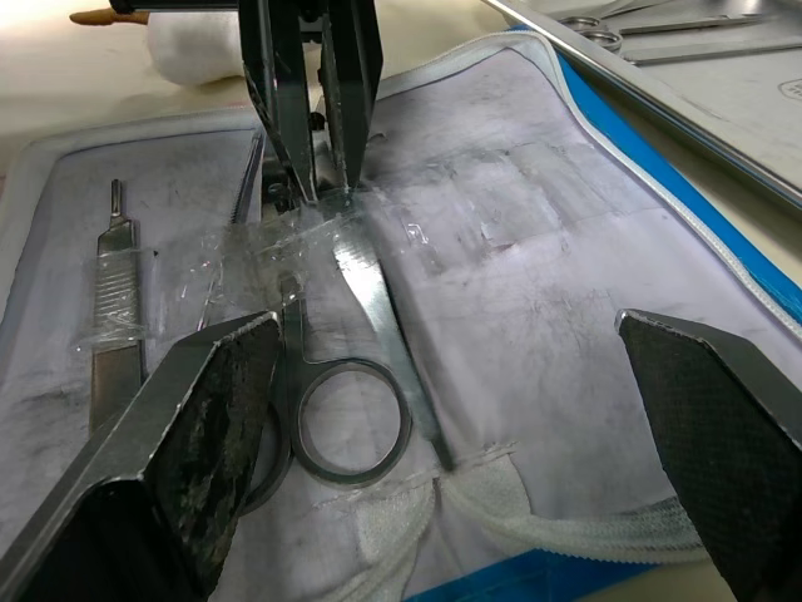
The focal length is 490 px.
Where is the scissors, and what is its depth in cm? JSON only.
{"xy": [298, 376], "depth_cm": 10.1}
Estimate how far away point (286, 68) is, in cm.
12.4
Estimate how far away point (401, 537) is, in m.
0.082
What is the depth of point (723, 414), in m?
0.068
